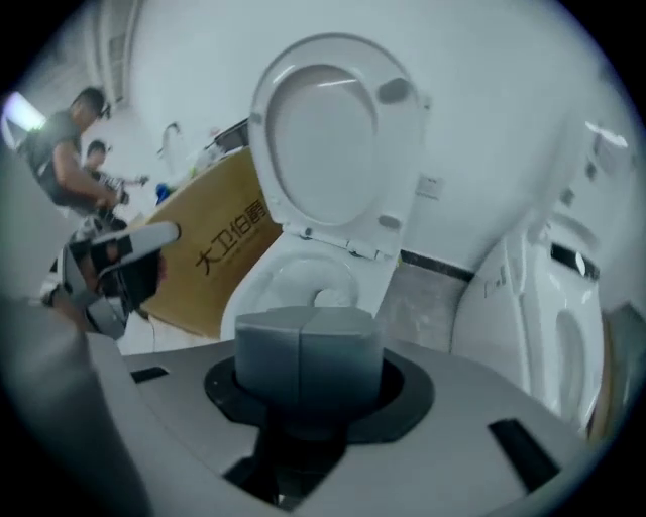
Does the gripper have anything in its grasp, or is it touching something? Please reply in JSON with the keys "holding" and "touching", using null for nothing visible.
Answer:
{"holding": null, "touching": null}
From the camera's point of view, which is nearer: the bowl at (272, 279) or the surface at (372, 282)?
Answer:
the surface at (372, 282)
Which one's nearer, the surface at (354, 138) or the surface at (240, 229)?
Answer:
the surface at (354, 138)
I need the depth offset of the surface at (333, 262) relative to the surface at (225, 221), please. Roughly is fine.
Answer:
about -7 cm
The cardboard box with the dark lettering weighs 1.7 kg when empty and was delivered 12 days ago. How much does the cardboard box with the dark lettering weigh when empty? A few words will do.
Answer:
1.7 kg
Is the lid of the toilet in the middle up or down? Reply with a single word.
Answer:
Up
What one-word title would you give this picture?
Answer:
Bathroom
